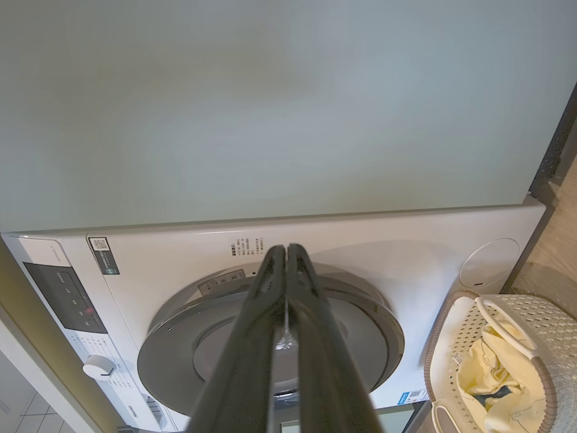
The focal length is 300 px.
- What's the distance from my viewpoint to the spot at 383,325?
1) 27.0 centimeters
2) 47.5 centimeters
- 2
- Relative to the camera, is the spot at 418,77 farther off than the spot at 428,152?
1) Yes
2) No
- 2
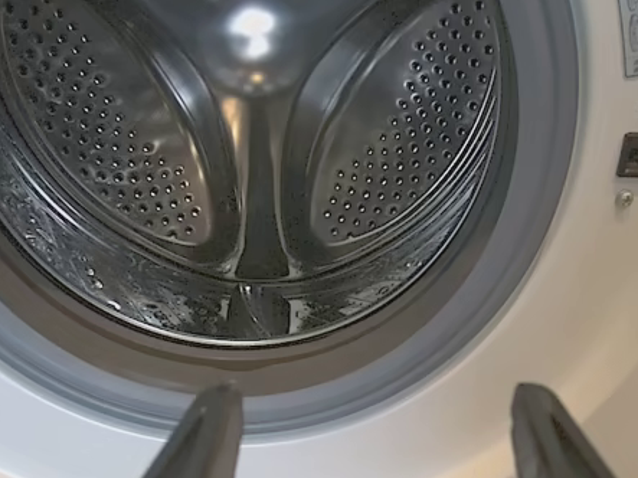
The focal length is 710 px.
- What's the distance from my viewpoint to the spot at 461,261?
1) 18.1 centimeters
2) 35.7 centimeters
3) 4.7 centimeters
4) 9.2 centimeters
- 2
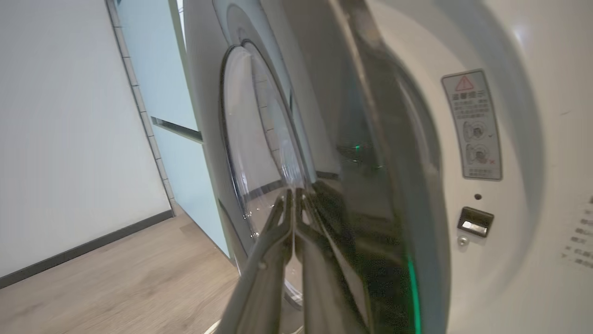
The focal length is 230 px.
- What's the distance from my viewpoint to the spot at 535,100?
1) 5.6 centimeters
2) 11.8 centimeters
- 2
